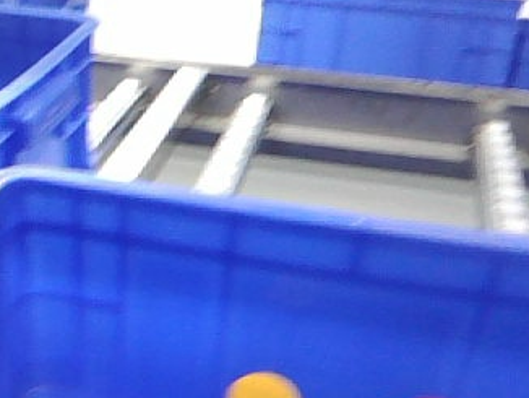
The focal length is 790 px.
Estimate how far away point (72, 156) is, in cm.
73.0
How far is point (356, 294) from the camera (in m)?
0.431
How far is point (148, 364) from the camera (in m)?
0.499
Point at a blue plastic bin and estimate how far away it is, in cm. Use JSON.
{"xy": [317, 26], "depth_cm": 121.5}
